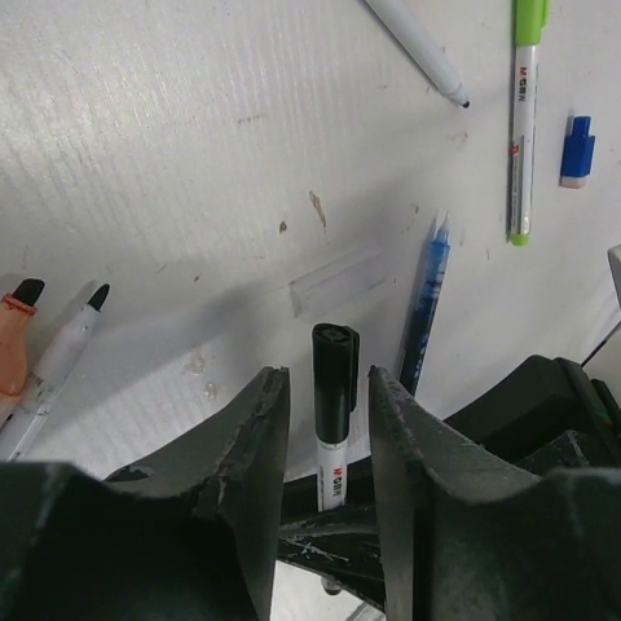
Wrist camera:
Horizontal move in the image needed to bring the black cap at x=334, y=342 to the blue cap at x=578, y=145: right.
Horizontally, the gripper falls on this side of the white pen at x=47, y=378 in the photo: right
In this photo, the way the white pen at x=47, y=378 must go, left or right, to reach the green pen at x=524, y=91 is right.
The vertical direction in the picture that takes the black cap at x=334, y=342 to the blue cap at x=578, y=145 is up.
